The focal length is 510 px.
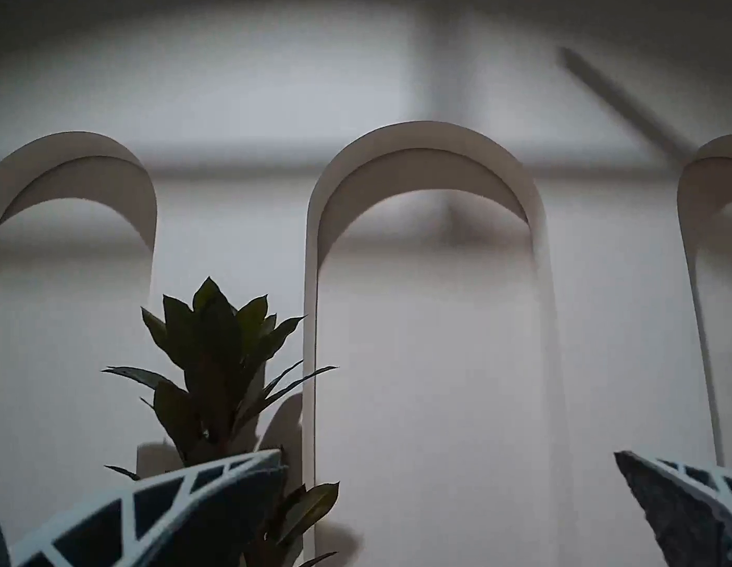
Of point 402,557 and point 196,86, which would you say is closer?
point 402,557

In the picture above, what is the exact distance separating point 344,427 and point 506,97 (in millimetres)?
1302

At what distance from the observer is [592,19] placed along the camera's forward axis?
6.221ft

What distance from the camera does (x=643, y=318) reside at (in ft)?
4.984

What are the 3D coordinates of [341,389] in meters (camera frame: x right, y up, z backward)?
(-0.094, -0.354, -1.720)

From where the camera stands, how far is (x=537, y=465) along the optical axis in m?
1.585

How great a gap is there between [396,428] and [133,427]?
86.5cm

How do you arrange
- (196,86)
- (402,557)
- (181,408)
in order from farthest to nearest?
(196,86) → (402,557) → (181,408)

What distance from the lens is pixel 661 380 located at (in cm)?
145.4

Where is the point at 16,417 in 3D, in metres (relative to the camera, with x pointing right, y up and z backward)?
(-1.231, -0.453, -1.749)

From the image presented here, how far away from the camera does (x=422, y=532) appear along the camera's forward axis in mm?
1561

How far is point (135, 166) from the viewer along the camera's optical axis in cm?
201.1

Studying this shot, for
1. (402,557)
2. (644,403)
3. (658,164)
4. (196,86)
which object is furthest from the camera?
(196,86)

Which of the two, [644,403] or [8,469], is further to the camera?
[8,469]

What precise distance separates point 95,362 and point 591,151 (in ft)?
6.166

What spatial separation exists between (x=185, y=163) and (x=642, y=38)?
1811 millimetres

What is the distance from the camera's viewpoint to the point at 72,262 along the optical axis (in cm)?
191.2

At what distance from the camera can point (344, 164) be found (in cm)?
184.6

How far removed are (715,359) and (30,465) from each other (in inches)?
97.08

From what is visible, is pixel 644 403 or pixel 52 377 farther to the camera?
pixel 52 377

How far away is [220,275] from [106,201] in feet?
2.204

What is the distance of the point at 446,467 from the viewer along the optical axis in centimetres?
161.4

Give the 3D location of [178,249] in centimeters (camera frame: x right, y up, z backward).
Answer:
(-60.2, 11.2, -169.2)
